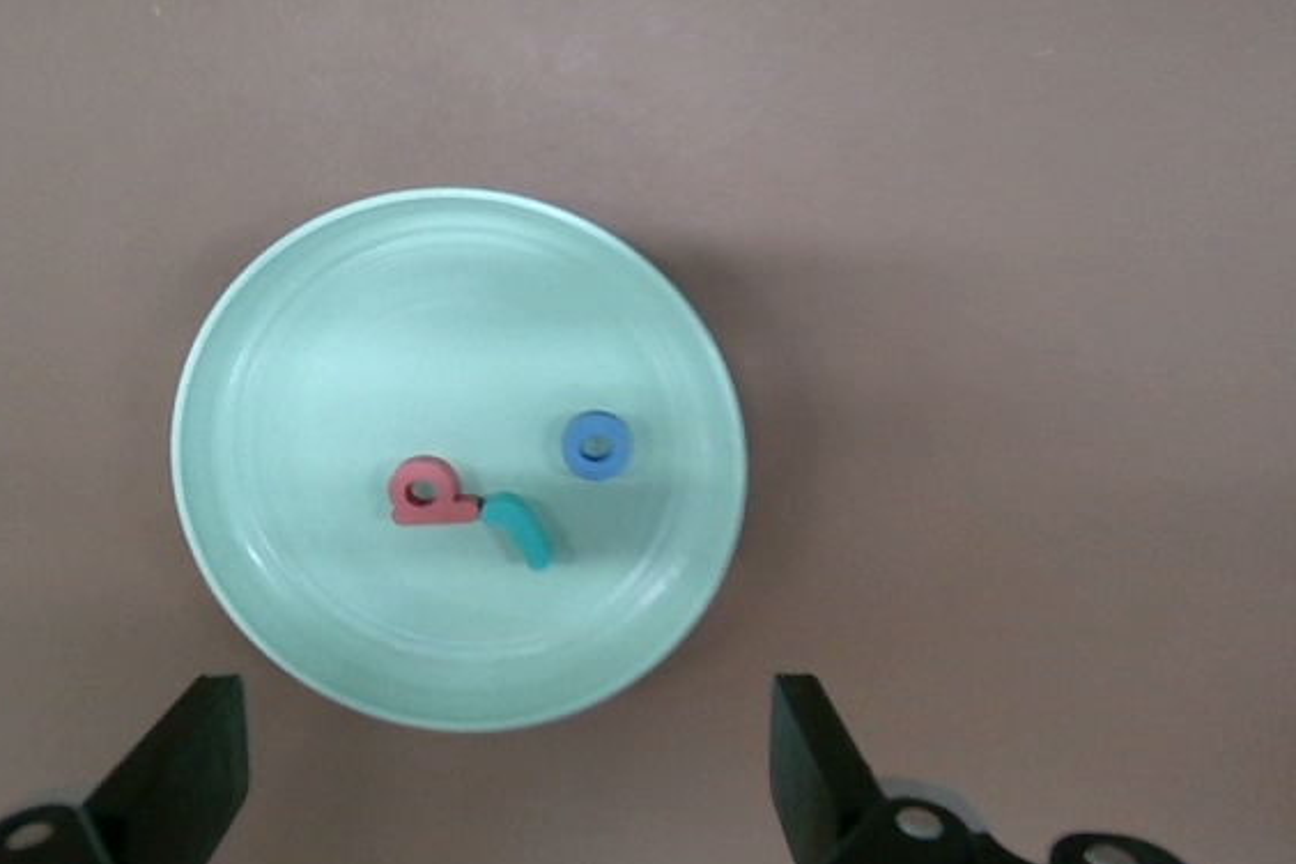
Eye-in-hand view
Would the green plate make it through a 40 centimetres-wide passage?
Yes
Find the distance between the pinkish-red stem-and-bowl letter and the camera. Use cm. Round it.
33
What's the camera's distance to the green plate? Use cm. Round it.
32
